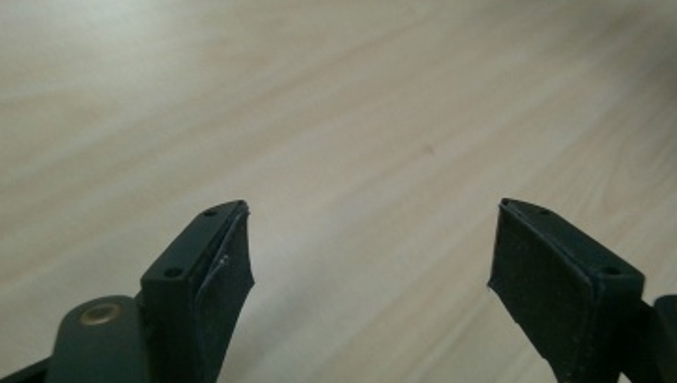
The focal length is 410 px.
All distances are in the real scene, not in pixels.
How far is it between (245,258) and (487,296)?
0.363 ft

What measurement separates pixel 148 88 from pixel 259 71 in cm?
5.2

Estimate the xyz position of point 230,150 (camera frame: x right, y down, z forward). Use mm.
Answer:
(-46, -17, 172)

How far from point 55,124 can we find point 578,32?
33.6cm

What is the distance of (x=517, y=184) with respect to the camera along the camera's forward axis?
0.667 feet

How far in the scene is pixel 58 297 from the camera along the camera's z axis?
12.6 centimetres

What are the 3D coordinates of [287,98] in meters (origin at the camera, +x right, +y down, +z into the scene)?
(-0.025, -0.045, 0.195)

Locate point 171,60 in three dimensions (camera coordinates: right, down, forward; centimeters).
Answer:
(-7.9, -6.1, 18.9)

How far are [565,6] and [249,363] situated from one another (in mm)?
343

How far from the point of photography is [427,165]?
195mm

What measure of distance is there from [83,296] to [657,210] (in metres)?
0.273

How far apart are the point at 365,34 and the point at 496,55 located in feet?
0.287

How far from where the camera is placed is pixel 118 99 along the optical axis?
171 millimetres

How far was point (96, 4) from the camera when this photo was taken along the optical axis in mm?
196

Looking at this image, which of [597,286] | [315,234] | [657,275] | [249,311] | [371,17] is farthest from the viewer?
[371,17]

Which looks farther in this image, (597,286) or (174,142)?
(174,142)

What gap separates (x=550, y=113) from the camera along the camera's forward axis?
0.241 m

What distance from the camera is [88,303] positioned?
6.8 cm

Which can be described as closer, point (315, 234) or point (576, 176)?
point (315, 234)

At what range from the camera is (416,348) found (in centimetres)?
14.7

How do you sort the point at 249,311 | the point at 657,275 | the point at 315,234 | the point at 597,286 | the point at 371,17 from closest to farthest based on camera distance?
the point at 597,286 → the point at 249,311 → the point at 315,234 → the point at 657,275 → the point at 371,17

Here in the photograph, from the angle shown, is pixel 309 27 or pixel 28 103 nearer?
pixel 28 103

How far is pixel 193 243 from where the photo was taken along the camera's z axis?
0.077 metres
